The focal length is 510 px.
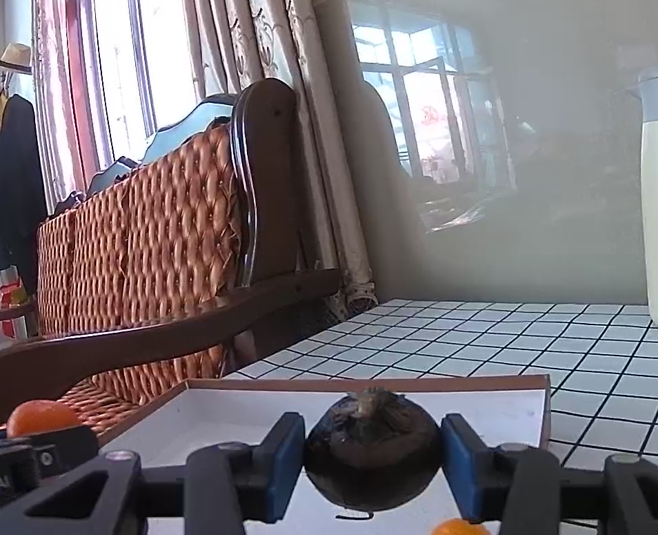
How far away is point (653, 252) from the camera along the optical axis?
0.449 meters

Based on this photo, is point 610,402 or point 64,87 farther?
point 64,87

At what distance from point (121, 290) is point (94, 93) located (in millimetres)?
1246

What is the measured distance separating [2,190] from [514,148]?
2.257 meters

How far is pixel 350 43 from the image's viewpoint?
2.747 ft

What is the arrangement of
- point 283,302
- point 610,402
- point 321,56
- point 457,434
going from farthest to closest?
point 321,56 > point 283,302 > point 610,402 > point 457,434

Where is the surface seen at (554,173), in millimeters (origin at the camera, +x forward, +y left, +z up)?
(638, -299, 130)

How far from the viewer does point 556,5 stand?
57.3cm

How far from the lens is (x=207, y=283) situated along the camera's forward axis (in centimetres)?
85.5

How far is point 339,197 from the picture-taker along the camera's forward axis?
872 mm

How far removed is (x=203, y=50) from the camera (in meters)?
0.985

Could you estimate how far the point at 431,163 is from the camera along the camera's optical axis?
30.77 inches

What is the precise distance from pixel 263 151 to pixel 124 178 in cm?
65.2

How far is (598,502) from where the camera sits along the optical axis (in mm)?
77

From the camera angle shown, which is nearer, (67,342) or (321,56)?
(67,342)

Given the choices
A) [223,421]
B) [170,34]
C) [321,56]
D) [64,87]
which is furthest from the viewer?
[64,87]

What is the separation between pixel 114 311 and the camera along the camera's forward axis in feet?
3.961

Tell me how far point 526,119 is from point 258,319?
1.550ft

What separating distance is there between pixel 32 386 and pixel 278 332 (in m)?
0.397

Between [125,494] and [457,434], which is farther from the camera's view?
[457,434]

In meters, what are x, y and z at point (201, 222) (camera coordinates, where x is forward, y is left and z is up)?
(0.886, 0.225, 0.080)

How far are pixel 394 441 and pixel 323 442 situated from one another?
17mm

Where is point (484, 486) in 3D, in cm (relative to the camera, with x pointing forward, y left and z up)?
(8.8, -2.9, -4.1)
